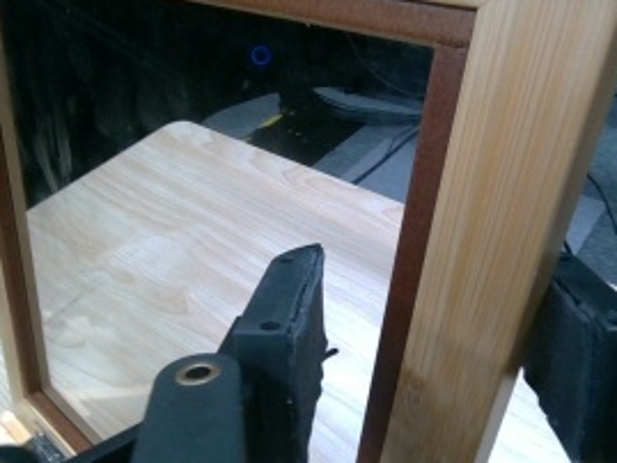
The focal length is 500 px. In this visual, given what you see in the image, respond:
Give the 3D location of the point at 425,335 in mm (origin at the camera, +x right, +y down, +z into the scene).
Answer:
(18, 16, 76)

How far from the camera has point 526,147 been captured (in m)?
0.061

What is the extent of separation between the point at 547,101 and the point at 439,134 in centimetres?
1.5

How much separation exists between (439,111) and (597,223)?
1.333m

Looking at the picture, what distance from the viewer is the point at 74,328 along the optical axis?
0.754 feet

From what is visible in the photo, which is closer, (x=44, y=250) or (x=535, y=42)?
(x=535, y=42)

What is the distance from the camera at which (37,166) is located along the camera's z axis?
8.22 inches

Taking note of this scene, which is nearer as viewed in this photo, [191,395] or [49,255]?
[191,395]

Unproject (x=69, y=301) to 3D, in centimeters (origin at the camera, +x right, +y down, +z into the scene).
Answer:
(-9.9, 3.0, 22.4)

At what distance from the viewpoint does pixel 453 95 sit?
65 millimetres

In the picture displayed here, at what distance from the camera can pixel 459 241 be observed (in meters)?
0.069

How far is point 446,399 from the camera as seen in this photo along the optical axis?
7.6cm

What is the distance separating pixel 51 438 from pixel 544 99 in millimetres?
260

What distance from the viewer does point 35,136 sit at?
20.4 centimetres

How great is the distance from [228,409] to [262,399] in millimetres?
14

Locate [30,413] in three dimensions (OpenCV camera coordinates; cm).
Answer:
(-13.1, 8.8, 25.5)

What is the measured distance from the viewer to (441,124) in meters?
0.067

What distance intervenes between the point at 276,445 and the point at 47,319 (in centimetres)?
19.9

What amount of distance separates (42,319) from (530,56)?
24.1 cm

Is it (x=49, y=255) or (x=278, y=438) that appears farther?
(x=49, y=255)

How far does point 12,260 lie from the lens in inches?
8.99
